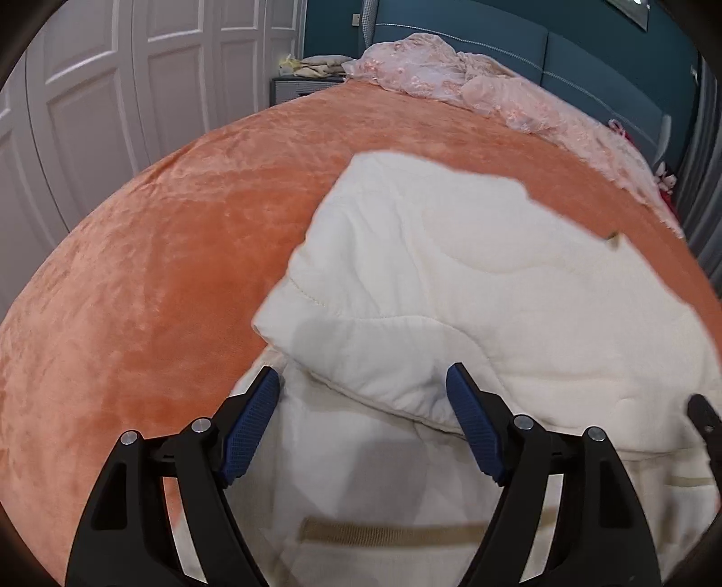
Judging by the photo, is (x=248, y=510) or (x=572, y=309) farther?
(x=572, y=309)

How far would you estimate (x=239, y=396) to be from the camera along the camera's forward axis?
3.40 inches

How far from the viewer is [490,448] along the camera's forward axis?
0.07m

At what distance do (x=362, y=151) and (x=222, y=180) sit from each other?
0.19 m

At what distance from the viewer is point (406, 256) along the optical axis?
157 mm

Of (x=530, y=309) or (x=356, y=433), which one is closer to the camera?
(x=356, y=433)

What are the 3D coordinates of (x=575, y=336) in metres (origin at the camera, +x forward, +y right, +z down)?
(0.135, 0.135, 0.028)

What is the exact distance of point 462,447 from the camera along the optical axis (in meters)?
0.11

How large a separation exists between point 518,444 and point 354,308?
92mm

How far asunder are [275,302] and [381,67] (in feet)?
3.71

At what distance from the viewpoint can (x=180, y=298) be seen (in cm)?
15.5

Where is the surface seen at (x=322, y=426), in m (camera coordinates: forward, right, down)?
(0.110, -0.017, 0.058)

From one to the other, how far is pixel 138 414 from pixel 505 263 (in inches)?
9.49

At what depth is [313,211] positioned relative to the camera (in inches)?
9.10

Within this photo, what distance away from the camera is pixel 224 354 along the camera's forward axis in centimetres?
13.7

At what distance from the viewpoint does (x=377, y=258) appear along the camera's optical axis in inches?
5.99

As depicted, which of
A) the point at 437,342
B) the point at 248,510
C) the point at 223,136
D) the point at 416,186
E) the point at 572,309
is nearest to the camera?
the point at 248,510

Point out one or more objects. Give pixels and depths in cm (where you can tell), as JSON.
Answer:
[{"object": "orange bed cover", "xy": [158, 271], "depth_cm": 16.6}, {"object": "crumpled pink lace cloth", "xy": [451, 72]}, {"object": "jacket", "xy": [474, 280], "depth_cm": 15.2}]
